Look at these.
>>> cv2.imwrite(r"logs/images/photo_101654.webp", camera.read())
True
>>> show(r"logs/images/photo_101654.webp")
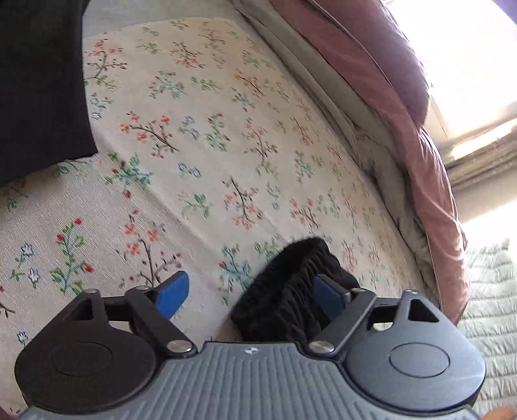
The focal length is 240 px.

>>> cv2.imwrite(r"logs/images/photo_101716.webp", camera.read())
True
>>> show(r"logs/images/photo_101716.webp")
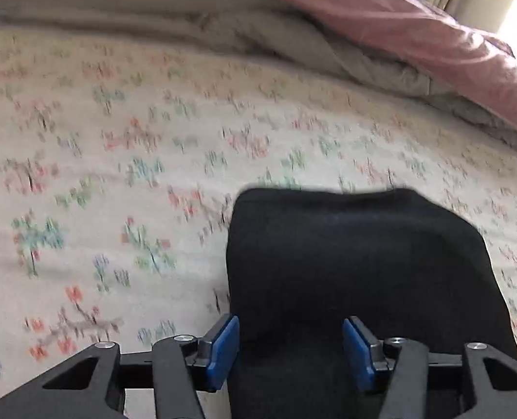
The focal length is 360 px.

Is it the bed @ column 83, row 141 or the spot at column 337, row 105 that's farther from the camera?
spot at column 337, row 105

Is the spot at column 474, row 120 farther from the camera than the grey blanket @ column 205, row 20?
Yes

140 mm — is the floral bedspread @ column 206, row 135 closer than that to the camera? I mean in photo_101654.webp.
No

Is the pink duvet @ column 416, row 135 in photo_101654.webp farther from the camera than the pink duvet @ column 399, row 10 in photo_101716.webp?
No

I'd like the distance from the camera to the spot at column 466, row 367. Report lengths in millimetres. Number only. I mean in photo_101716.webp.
74

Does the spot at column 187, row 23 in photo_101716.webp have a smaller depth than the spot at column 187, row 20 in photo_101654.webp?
No

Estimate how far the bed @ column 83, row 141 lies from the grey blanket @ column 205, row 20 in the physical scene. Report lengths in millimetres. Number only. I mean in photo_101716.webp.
350

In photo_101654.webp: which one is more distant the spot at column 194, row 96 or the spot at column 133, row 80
spot at column 194, row 96

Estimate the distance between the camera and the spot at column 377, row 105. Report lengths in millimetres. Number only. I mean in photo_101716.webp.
569

